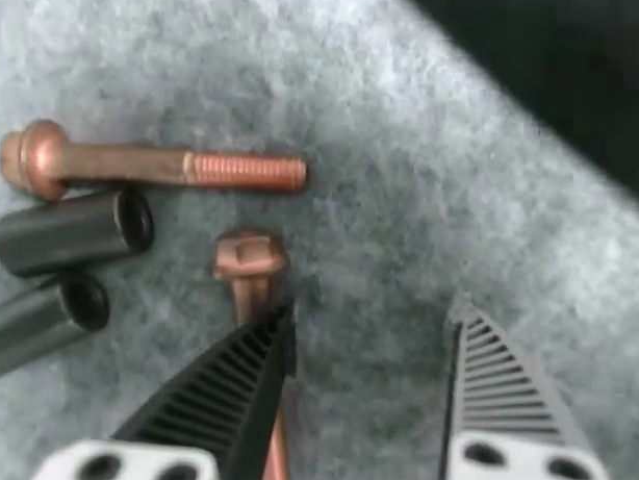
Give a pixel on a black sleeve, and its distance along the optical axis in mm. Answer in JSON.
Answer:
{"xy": [74, 230], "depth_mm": 113}

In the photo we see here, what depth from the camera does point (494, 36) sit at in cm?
10.7

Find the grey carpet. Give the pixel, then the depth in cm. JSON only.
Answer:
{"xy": [439, 208], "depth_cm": 11.4}

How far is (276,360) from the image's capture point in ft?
0.361

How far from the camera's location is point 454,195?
11.3 centimetres

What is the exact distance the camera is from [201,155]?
0.114m

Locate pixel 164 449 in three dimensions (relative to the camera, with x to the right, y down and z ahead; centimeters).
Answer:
(-2.5, 3.3, 7.5)

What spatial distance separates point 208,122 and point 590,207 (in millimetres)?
94

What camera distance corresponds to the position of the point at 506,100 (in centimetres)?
10.8

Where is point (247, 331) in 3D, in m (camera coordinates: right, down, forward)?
(-0.017, 0.022, 0.113)

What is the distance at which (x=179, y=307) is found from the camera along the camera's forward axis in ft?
0.414

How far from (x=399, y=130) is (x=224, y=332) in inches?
2.71

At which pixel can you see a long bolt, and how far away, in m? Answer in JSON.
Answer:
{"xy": [147, 167], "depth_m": 0.114}

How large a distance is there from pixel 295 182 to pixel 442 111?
0.039m

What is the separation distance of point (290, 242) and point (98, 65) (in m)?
0.067

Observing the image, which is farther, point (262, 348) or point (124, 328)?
point (124, 328)

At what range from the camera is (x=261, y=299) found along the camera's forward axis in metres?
0.119

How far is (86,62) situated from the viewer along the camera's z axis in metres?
0.122
